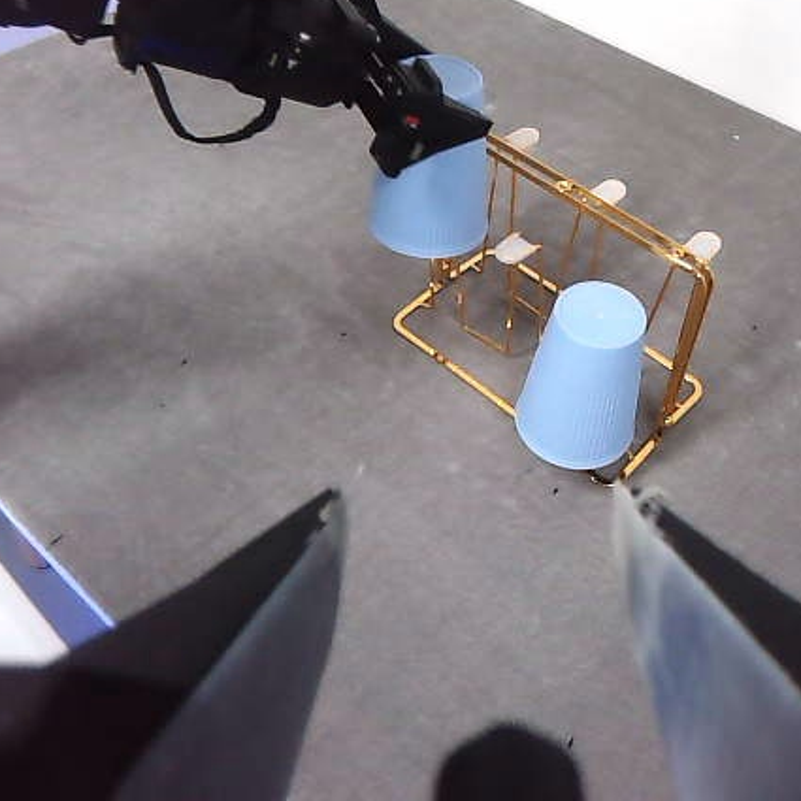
The picture puts the cup @ (577, 406) at a depth of 52.0 centimeters.
Relative to my fingers, the cup @ (577, 406) is on my right.
